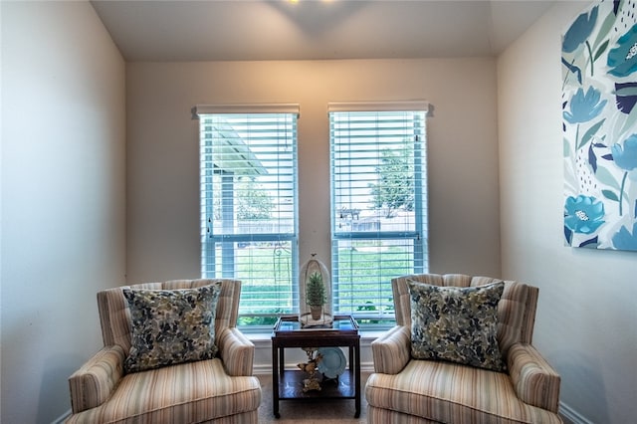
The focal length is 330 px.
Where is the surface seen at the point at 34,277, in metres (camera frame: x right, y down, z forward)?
(-1.55, 0.35, 1.77)

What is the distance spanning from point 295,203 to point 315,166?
339mm

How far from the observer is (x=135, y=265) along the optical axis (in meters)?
2.62

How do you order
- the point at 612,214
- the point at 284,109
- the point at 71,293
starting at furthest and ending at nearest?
the point at 284,109 > the point at 71,293 > the point at 612,214

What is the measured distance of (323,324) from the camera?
2.13m

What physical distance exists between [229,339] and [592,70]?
243 cm

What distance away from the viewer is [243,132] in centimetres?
265

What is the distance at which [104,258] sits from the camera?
236 cm

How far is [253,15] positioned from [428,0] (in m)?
1.26

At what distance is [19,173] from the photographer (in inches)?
66.5

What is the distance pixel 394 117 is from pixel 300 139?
79 cm

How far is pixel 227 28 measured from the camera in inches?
95.4

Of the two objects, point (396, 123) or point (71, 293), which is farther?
point (396, 123)

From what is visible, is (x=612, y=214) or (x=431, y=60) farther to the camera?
(x=431, y=60)

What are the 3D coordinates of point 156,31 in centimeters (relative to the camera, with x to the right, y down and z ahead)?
(-121, -135, 243)

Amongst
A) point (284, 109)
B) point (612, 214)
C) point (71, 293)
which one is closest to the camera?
point (612, 214)

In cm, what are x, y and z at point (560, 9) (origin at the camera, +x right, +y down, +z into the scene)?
(146, -122, 196)

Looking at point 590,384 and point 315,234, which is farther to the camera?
point 315,234

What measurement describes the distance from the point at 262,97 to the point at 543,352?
2.74m

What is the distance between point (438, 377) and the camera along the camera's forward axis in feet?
5.16

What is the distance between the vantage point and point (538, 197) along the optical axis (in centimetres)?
218

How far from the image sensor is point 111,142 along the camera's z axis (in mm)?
2475

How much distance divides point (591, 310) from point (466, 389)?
901 mm
